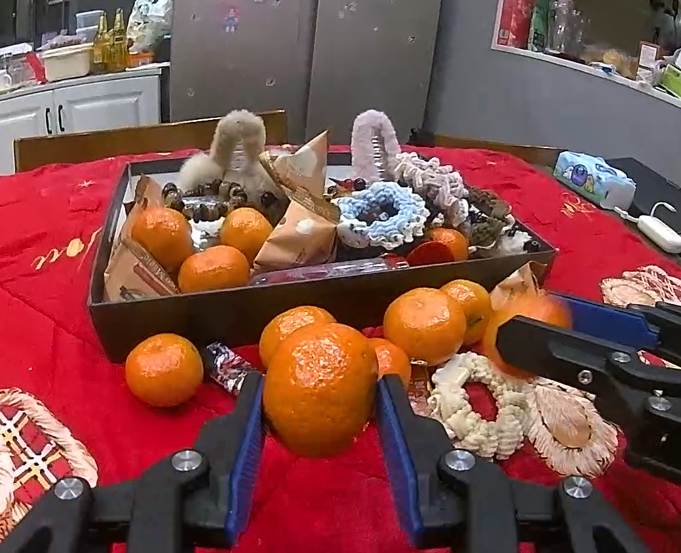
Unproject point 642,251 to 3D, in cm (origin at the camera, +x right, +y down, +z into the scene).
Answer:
(38.9, -3.3, 41.0)

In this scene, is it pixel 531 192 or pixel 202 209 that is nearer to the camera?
pixel 202 209

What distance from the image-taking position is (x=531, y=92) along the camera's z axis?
0.991 m

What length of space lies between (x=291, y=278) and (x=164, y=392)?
3.59 inches

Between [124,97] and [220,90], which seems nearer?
[220,90]

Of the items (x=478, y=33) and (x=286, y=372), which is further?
(x=478, y=33)

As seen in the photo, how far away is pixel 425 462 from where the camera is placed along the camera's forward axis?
8.0 centimetres

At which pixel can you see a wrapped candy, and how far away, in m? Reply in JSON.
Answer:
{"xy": [228, 367], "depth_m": 0.186}

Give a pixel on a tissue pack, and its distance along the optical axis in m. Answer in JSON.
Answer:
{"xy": [591, 177], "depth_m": 0.573}

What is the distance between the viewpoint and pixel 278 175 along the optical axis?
0.261 m

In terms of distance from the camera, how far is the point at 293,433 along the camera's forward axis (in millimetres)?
100

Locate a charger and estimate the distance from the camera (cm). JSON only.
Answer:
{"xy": [660, 233], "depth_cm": 47.2}

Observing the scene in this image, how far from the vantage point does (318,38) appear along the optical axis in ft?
3.582

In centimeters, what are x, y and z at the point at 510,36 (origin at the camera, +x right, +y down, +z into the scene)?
(53.6, -74.3, 100.6)

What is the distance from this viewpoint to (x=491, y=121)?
3.819ft

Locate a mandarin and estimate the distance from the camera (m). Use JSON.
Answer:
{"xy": [320, 385], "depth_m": 0.101}

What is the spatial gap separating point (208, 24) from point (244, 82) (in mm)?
217

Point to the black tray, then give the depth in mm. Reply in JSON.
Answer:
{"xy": [322, 298], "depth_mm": 211}

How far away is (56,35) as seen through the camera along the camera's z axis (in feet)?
4.097

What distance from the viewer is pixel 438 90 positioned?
4.420 ft

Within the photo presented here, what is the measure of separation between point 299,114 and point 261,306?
1.154 m

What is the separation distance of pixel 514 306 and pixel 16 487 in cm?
22.1
